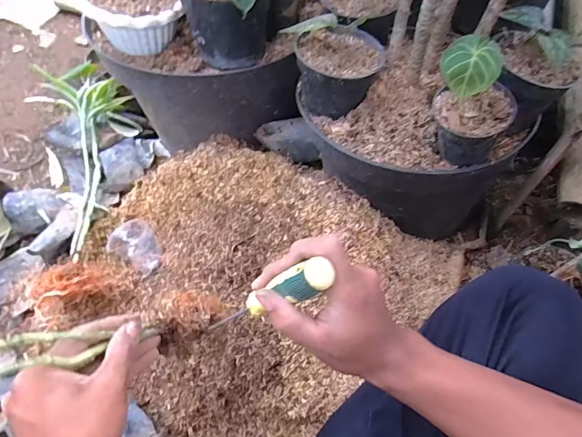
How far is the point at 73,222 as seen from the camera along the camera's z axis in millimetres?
710

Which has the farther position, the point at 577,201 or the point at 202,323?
the point at 577,201

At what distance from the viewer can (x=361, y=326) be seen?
1.001 feet

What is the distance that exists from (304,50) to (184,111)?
0.776ft

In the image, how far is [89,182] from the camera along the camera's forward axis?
2.526 feet

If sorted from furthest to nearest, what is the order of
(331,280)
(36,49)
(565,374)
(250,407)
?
1. (36,49)
2. (250,407)
3. (565,374)
4. (331,280)

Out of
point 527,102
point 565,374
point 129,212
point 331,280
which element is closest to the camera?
point 331,280

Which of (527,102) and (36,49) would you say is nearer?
(527,102)

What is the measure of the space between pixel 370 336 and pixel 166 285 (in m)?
0.420

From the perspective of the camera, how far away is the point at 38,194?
805 mm

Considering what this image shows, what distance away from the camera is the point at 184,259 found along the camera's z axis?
0.653 metres

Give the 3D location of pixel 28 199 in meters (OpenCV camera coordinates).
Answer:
(-0.465, -0.035, 0.793)

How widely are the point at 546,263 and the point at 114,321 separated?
62.2cm

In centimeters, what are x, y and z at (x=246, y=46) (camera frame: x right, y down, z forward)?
(-6.1, -24.9, 59.2)

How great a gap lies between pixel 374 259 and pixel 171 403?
0.338 m

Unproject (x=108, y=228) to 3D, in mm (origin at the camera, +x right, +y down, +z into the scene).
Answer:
(-305, 17, 731)

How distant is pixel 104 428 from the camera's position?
312 millimetres

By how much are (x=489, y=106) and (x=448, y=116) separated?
5.5 cm

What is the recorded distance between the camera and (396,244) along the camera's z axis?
24.37 inches

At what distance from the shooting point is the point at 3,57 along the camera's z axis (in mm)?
1209

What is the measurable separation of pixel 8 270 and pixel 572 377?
87.7 centimetres

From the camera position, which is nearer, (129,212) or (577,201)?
(577,201)

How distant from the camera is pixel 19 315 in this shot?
27.56 inches
